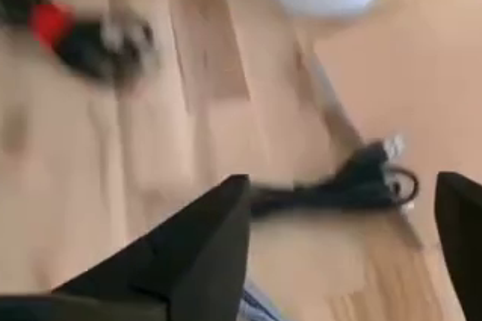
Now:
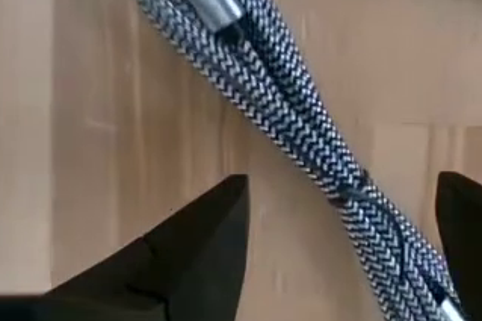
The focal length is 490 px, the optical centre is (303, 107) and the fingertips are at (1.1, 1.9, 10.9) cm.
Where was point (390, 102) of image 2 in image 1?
[304, 293]
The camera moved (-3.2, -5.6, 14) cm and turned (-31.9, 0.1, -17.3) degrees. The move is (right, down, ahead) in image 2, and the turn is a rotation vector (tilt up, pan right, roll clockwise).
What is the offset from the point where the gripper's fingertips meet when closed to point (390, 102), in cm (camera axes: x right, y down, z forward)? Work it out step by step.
In image 1: (304, 293)
Lens distortion: small
With the camera's turn undone = (304, 293) rotated by (31.9, -0.1, 17.3) degrees = (291, 7)
Parallax in x = 291 - 390 = -99 px
Pixels from centre = 291 - 303 = -12 px
Depth = (focal length × move right - pixels from centre × move ahead) / parallax = (490 × (-3.2) - (-12) × 14) / (-99) = (-1568 - (-168)) / (-99) = -1400 / (-99) = 14.1 cm
Right of the camera = (x - centre x) × depth / focal length = (390 - 303) × 14.1 / 490 = 2.5 cm
Down from the camera = (y - centre y) × depth / focal length = (102 - 107) × 14.1 / 490 = -0.1 cm
From the fingertips = (right, down, depth) - fingertips = (2.5, -0.1, 14.1) - (1.1, 1.9, 10.9) = (1.4, -2.0, 3.2) cm
Would the fingertips close on that exact spot? no
